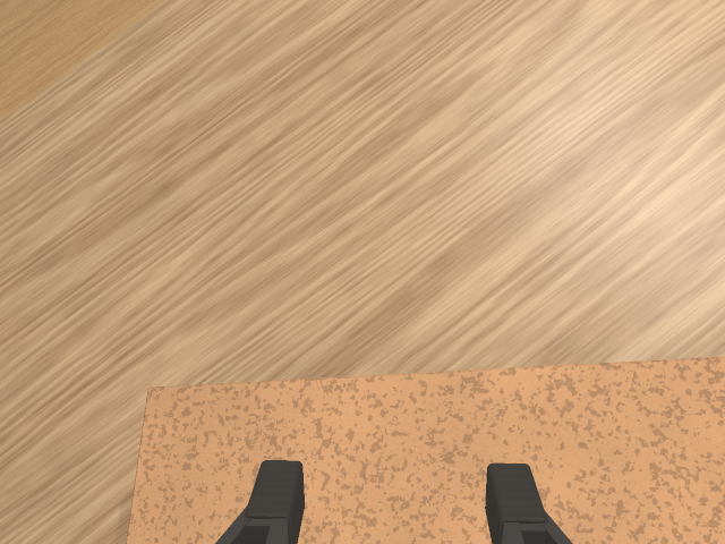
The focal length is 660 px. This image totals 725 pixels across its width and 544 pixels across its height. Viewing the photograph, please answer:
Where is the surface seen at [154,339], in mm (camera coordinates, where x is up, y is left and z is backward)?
(-31, 94, -299)

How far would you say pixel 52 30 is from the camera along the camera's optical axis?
5.621 feet

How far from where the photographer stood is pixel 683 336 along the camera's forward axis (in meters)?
0.242

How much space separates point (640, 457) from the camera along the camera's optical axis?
18.4 cm

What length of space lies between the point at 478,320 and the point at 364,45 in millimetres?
159

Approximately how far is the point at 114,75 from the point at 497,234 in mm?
240

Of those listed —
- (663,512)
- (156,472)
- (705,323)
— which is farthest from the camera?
(705,323)

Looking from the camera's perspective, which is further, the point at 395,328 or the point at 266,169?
the point at 266,169

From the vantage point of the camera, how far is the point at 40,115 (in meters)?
0.377

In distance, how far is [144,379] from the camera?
0.293m

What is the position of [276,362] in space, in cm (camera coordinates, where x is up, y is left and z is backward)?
(-3.8, 3.6, -27.9)

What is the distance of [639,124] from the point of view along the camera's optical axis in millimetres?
279

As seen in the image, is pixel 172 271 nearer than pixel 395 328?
No

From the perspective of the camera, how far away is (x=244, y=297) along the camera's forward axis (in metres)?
0.296

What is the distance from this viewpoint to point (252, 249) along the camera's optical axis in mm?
305

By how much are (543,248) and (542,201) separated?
0.022 metres

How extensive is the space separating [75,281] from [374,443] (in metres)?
0.194
